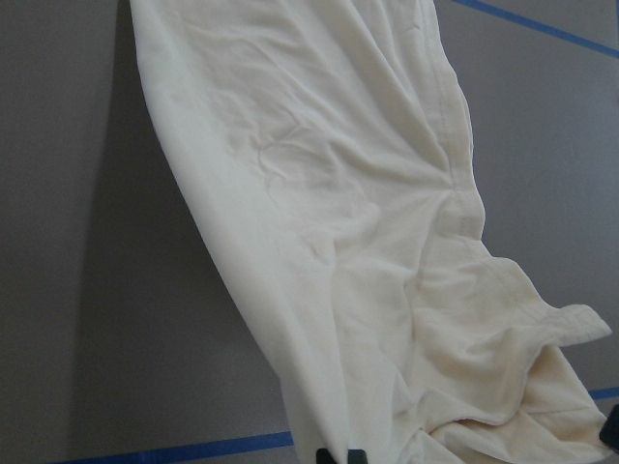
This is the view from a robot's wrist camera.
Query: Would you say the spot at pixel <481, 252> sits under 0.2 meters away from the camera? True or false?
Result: false
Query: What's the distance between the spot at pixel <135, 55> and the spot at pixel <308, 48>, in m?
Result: 0.124 meters
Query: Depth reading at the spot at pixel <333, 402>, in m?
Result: 0.159 meters
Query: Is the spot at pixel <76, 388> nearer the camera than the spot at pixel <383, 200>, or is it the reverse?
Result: the spot at pixel <76, 388>
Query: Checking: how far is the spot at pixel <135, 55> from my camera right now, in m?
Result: 0.304 meters
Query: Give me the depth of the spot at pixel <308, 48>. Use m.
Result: 0.341 meters
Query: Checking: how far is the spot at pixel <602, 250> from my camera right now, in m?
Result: 0.479 meters
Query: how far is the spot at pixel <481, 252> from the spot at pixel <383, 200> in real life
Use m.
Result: 0.095 meters
